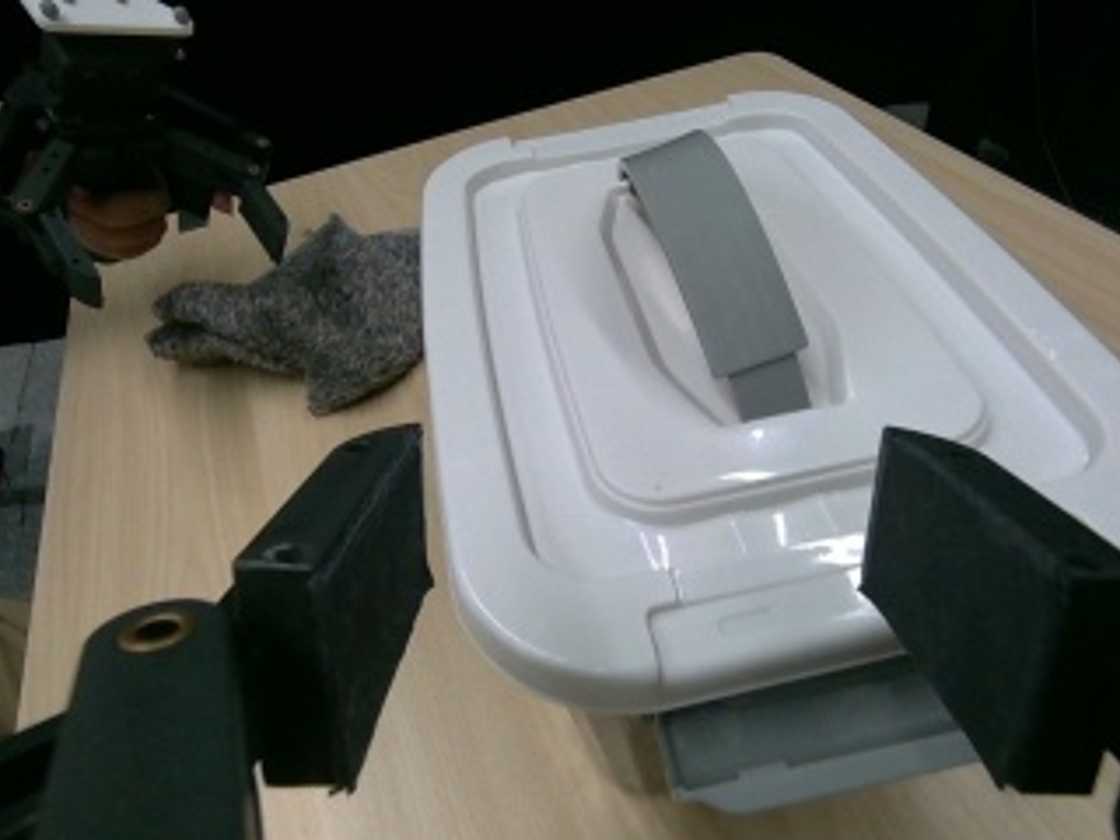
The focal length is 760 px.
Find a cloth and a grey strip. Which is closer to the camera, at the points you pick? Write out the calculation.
Cloth: at (323, 323), depth ≈ 40.0 cm
Grey strip: at (680, 173), depth ≈ 20.1 cm
Comparison: 20.1 < 40.0
Closer: grey strip
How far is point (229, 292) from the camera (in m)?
0.406
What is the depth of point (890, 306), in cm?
21.1
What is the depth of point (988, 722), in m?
0.077
